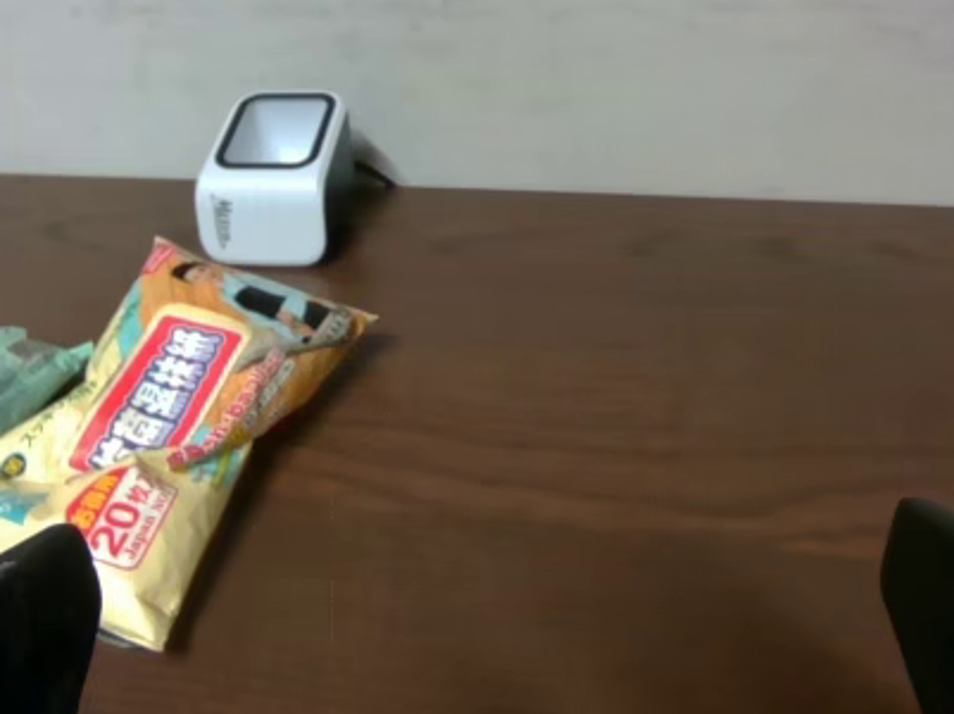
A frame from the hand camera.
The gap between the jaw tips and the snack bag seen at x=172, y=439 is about 0.249 metres.
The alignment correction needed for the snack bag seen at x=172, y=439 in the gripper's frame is 0.123 metres to the left and 0.108 metres down.
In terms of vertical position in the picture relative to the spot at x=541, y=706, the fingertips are further up.
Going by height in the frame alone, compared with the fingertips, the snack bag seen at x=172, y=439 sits higher.
